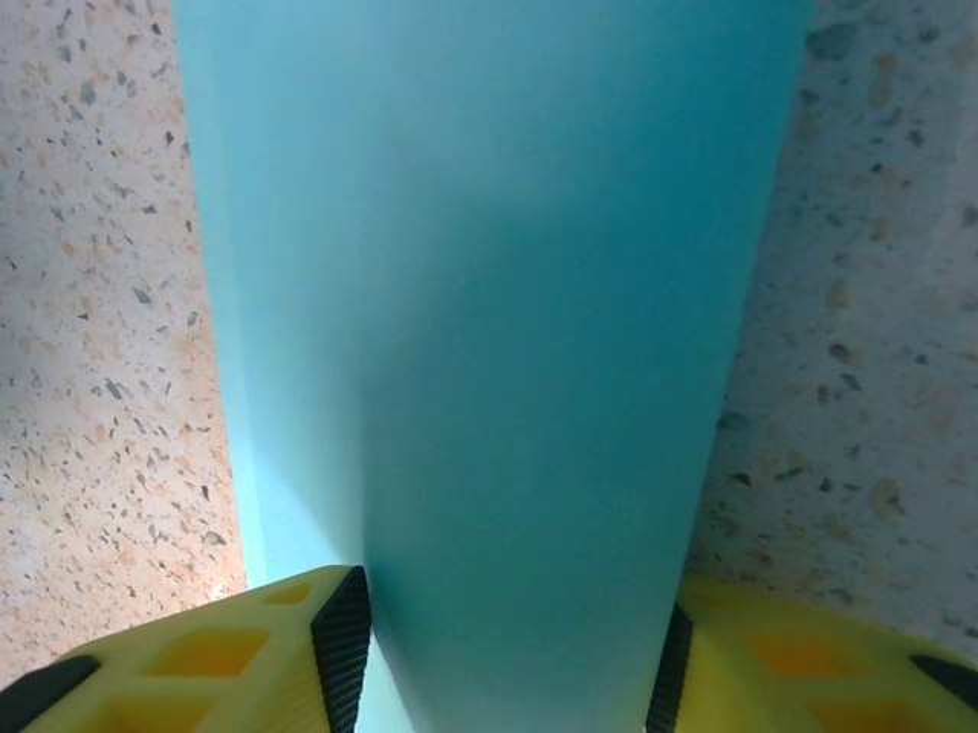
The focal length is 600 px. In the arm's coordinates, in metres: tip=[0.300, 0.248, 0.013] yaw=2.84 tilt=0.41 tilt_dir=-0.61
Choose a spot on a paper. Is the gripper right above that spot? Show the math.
Paper: at (489, 275)
Where the gripper would land: (500, 594)
Offset right in the picture ≈ -0.001 m
Offset up in the picture ≈ 0.050 m
Picture right, in the arm's axes = (cos(yaw), sin(yaw)) = (cos(2.84), sin(2.84)) = (-0.955, 0.297)
Picture up, in the arm's axes = (-sin(yaw), cos(yaw)) = (-0.297, -0.955)
Move = offset right × picture right + offset up × picture up = -0.001 × (-0.955, 0.297) + 0.050 × (-0.297, -0.955) = (-0.014, -0.048) m
Goal = tip + move = (0.300, 0.248) + (-0.014, -0.048) = (0.286, 0.200) m
Distance to move = √((-0.014)² + (-0.048)²) = 0.050 m
Lined up (within 0.02 m)? 0.050 ≥ 0.02, so no
